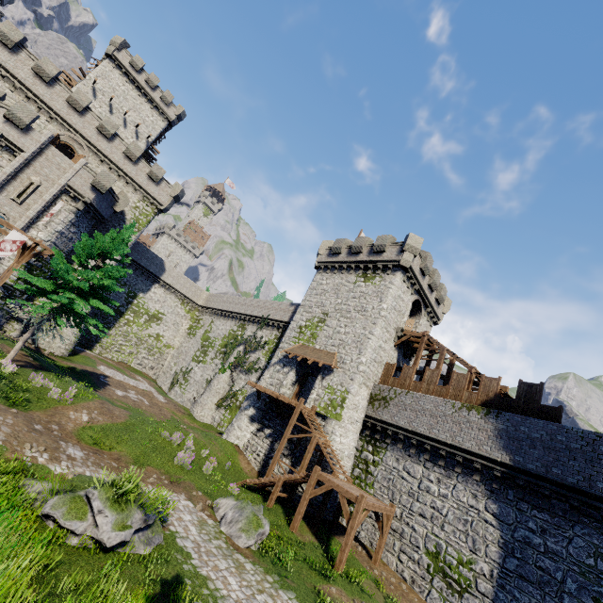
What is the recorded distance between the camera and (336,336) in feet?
86.2

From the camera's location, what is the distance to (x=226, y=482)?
1866 centimetres

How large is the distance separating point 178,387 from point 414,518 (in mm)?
33441

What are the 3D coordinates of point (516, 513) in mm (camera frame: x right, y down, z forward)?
(10142, 9964, 14203)

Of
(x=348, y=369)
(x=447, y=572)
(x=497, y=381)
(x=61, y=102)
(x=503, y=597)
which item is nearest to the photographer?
(x=503, y=597)

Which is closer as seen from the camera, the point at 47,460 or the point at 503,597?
the point at 47,460

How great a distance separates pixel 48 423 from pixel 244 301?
2984 cm

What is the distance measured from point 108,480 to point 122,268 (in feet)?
51.4

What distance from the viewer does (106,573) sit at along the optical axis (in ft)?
24.7

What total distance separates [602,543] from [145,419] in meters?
23.7

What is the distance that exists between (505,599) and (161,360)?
4523cm

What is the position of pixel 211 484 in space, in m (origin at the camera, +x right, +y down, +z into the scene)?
(-5.05, 10.29, 16.94)

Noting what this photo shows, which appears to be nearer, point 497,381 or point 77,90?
point 497,381

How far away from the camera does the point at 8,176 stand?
24.8 metres

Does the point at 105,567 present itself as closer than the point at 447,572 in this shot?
Yes

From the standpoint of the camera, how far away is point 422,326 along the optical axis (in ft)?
99.8

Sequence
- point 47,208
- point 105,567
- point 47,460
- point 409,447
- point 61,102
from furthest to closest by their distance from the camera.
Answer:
point 61,102, point 47,208, point 409,447, point 47,460, point 105,567

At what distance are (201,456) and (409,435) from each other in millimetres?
13830

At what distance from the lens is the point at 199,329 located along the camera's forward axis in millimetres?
46844

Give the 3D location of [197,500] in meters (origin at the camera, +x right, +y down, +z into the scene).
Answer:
(-4.95, 9.47, 14.33)

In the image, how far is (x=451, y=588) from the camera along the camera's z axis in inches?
568

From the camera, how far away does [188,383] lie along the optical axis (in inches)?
1590

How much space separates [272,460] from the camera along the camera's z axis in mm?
20906
